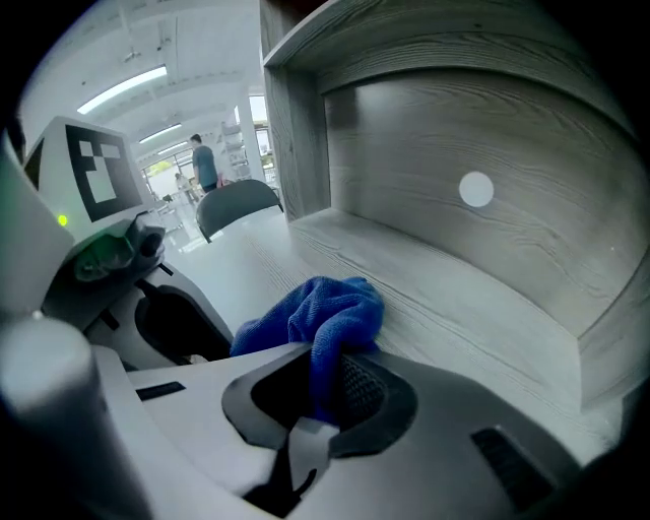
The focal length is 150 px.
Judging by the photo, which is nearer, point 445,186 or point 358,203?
point 445,186

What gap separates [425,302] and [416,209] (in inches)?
6.61

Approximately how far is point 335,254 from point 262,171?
155.20 inches

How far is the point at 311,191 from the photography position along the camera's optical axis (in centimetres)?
34.5

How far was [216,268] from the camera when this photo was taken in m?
0.240

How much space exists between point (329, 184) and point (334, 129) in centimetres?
13.1

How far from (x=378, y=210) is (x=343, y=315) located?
0.268m

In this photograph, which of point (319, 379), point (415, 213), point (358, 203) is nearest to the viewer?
point (319, 379)

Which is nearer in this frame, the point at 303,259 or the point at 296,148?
the point at 303,259

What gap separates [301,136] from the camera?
0.265 meters

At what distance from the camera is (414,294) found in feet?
0.555

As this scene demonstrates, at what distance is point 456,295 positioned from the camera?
15.8 centimetres

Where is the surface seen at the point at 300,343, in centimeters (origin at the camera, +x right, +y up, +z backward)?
(-1.7, -5.7, -9.9)

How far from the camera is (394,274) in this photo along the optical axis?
0.646ft

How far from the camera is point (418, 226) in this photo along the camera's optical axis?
9.86 inches

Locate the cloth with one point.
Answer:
(325, 315)

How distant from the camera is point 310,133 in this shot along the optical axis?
0.895ft

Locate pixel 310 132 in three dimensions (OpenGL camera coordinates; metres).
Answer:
(-0.030, 0.280, -0.272)
